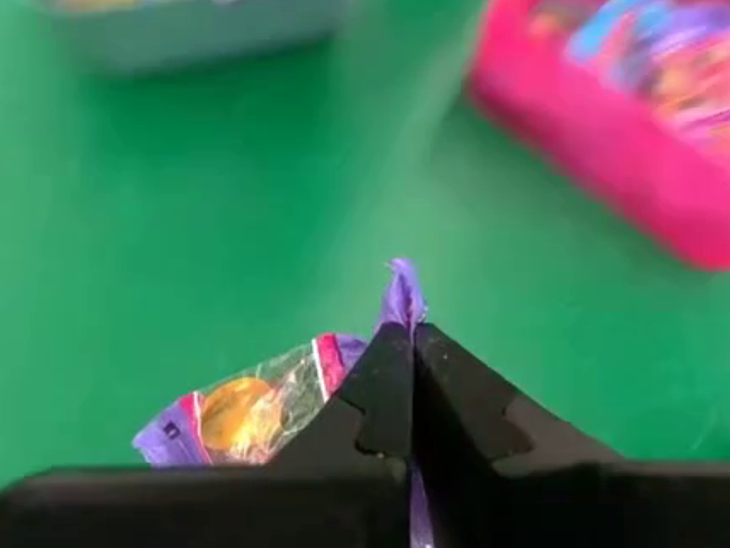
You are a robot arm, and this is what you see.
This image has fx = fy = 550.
Along the viewing direction, how far away is point (442, 19)?
Answer:
30.8cm
Given point (174, 381) and point (589, 362), return the one farther from the camera.
Answer:
point (589, 362)
Which one's further back, point (389, 57) or point (198, 277)?
Answer:
point (389, 57)
